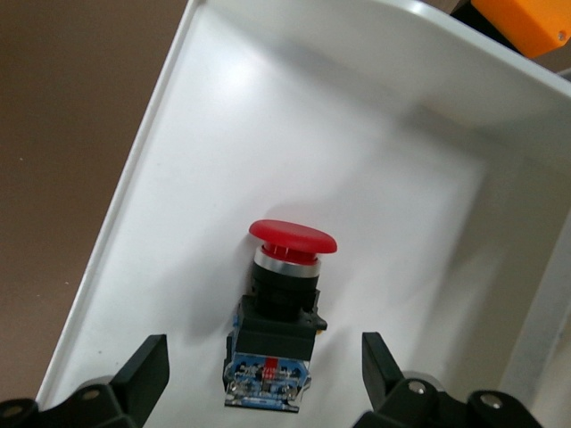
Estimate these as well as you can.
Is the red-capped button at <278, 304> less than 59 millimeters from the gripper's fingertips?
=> Yes
